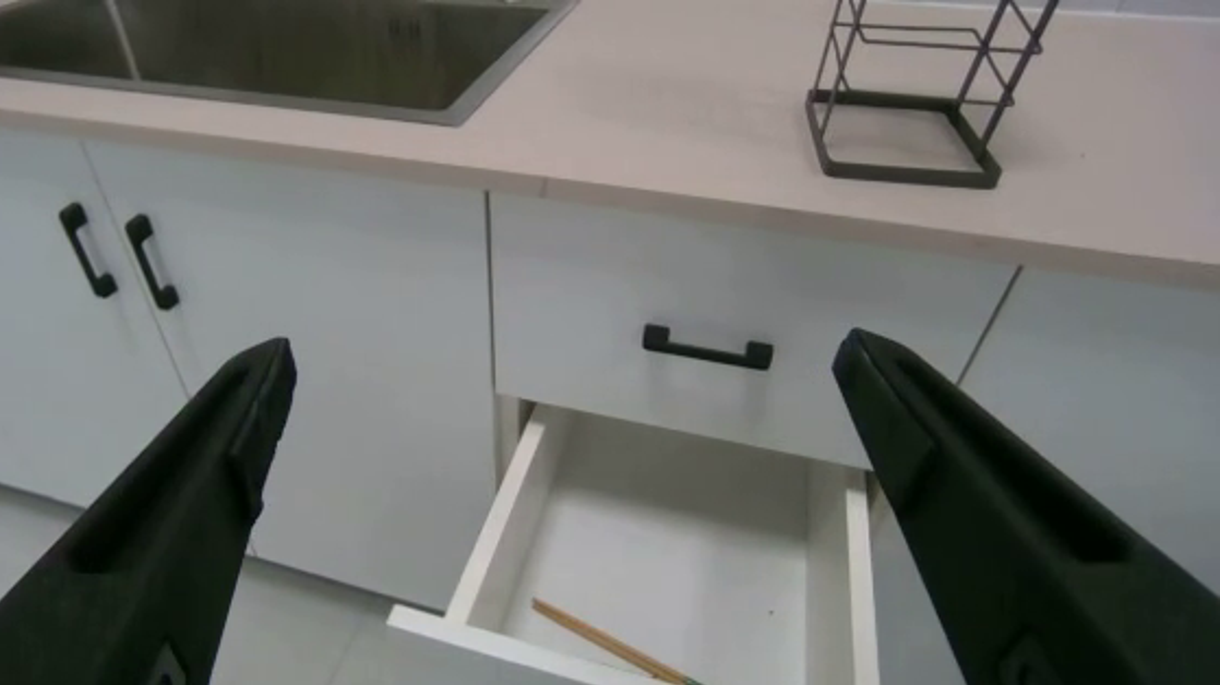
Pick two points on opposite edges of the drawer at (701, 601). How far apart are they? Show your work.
Real size ≈ 32.6 cm
Edge pixels: (472, 556), (875, 635)
Apparent size = sqrt((875 - 472)^2 + (635 - 556)^2) = 411 px
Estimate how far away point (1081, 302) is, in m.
0.481
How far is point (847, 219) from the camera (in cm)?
47.3
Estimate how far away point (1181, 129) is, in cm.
60.2
